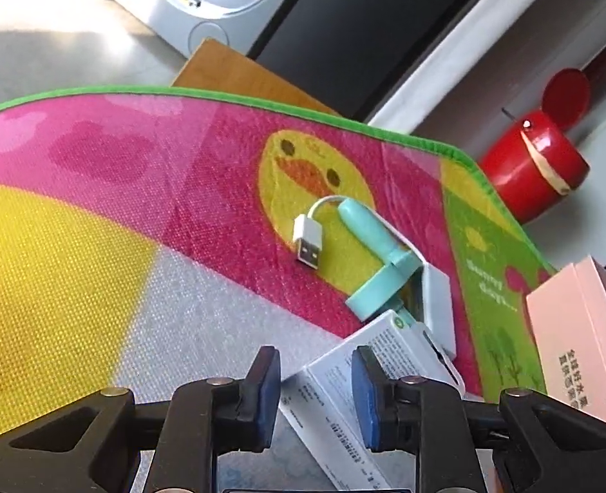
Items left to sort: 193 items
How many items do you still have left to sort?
193 items
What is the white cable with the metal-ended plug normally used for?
Charging or connecting USB devices
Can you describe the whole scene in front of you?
A colorful mat with pink, yellow, white and green areas and a cartoon chick face is spread out below me. On it are a white box with printed text between my gripper fingers, a teal object, and a white cable with a USB plug. A pink box stands at the right edge, and a red container with its lid open is beyond the mat.
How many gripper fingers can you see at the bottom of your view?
Two
For this image, is the red round container located at x=538, y=166 less than 270 cm away from the camera? Format: JSON
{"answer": true}
